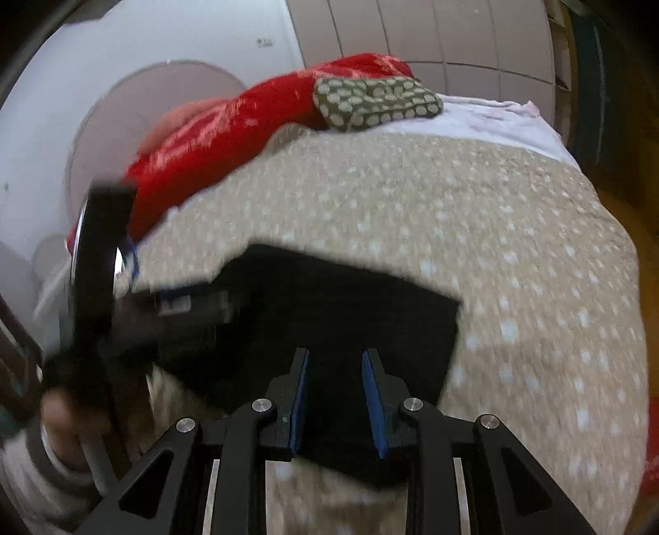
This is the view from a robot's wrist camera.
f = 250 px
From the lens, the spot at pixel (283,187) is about 16.6in away.
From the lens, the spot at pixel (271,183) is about 17.8in away.
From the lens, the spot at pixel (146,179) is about 16.8in away.
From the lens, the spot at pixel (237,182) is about 19.9in away.
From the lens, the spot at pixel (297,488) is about 5.1in away.
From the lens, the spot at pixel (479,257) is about 8.8in away.
